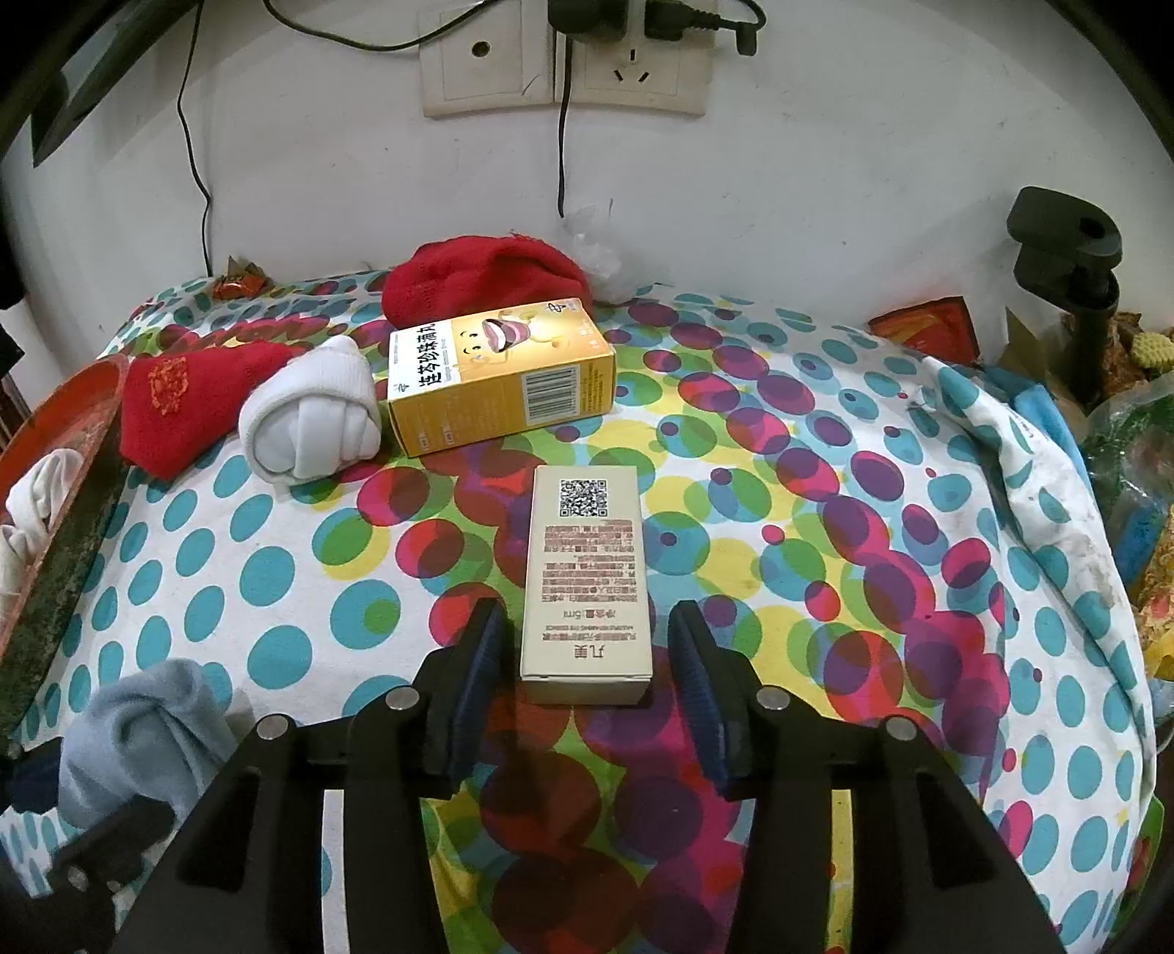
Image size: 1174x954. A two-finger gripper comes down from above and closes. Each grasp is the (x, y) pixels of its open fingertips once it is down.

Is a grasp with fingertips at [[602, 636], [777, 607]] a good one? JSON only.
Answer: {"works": false, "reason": "finger_hits_object"}

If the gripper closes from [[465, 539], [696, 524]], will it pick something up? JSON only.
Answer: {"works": true}

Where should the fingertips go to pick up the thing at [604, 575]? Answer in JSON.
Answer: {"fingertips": [[494, 597], [672, 598]]}

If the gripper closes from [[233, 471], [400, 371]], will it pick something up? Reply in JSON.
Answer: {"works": true}

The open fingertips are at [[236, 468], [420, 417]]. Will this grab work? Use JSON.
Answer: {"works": true}

